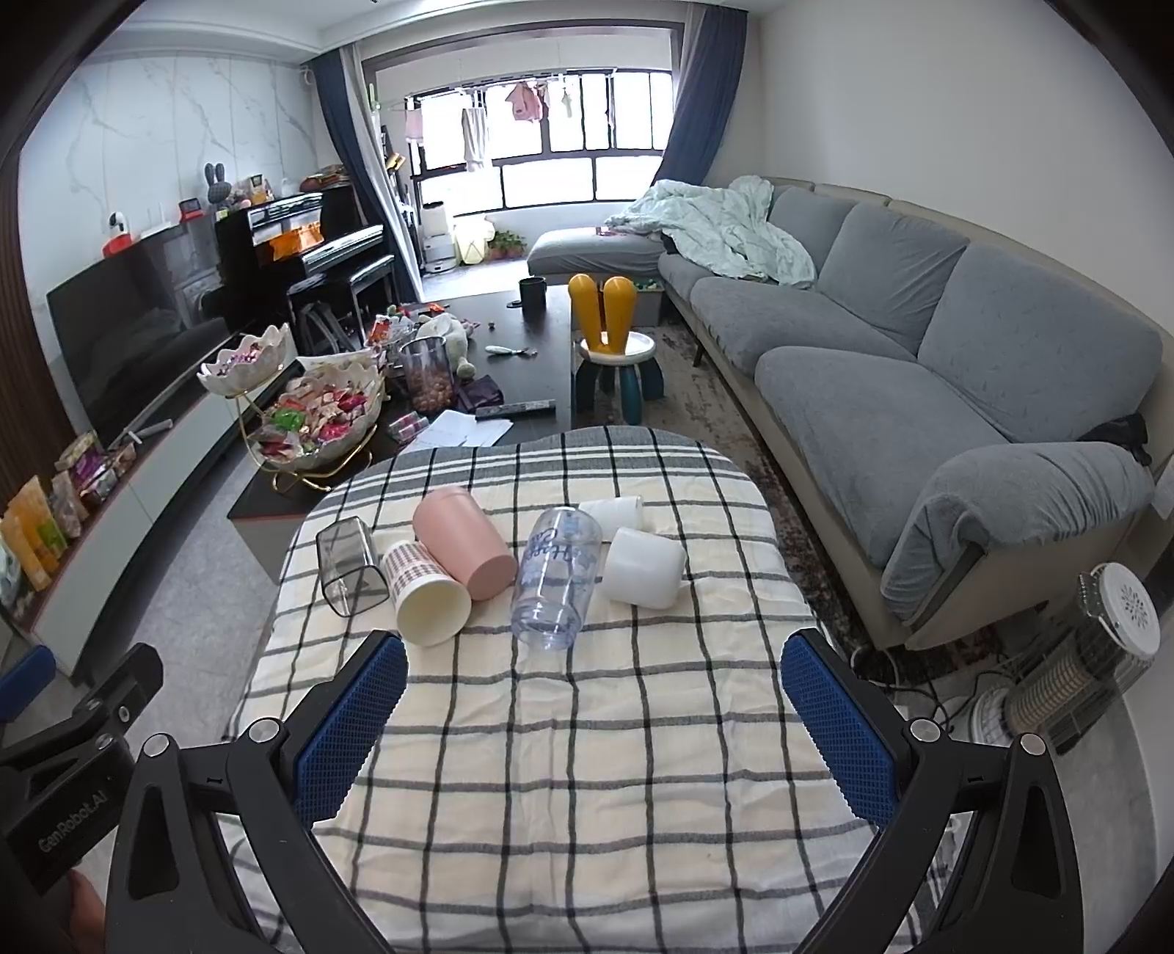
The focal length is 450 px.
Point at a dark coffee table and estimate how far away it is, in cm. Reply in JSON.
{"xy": [536, 353], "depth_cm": 108.4}
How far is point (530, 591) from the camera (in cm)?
36.4
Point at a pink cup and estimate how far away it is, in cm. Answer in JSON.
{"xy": [464, 542], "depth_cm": 40.6}
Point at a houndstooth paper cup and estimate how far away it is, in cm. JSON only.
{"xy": [426, 593], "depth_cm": 36.0}
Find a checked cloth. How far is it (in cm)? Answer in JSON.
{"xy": [588, 734], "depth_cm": 32.3}
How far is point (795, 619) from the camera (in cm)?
38.7
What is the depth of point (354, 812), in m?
0.262
